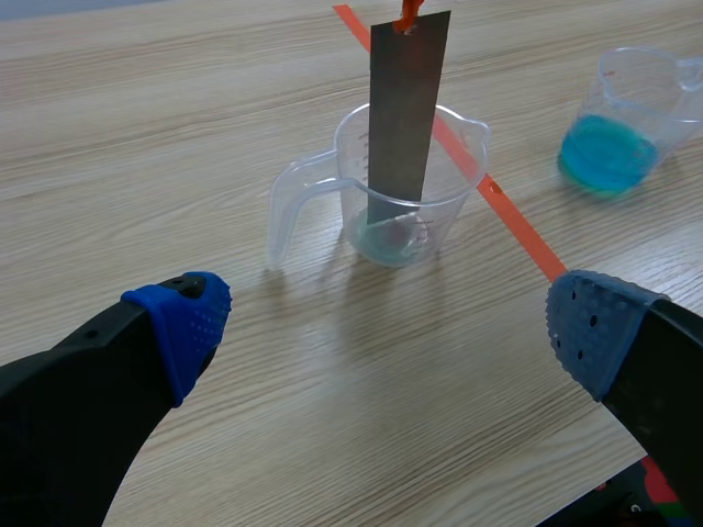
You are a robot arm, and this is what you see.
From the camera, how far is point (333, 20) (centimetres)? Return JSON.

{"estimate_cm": 49.1}

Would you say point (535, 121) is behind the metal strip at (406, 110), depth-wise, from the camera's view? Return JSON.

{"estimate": true}

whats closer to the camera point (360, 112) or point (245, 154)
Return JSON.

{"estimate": "point (360, 112)"}

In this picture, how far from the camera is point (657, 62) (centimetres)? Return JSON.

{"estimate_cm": 34.8}

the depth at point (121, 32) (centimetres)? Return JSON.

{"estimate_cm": 44.5}

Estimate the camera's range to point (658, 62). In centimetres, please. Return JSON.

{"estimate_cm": 34.8}

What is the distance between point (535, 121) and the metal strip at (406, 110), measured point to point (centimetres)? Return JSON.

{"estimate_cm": 25.4}

